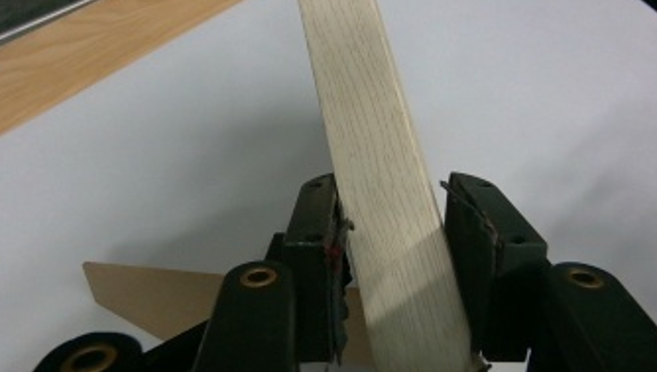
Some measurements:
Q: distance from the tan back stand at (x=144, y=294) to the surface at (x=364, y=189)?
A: 173 mm
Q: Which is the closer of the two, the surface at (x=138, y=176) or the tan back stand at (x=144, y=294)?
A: the tan back stand at (x=144, y=294)
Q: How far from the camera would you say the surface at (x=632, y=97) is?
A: 354 mm
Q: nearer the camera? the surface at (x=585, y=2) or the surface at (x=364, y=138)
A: the surface at (x=364, y=138)
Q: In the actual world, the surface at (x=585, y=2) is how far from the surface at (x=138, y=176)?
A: 423 mm
